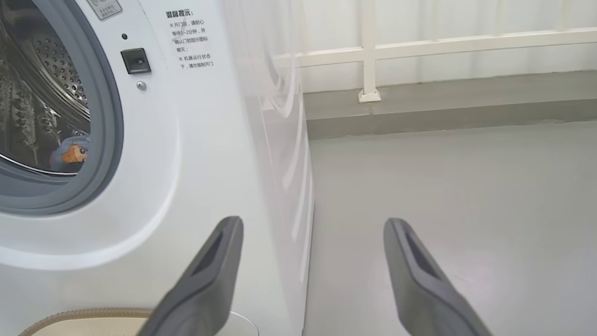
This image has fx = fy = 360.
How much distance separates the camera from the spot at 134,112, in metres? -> roughly 0.367 m
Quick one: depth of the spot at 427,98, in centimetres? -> roughly 122.4 cm
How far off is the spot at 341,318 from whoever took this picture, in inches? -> roughly 23.7 in
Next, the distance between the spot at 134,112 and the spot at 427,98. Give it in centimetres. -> roughly 106.1 cm
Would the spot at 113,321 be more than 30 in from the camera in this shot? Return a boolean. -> false
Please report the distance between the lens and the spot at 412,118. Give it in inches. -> roughly 45.7 in
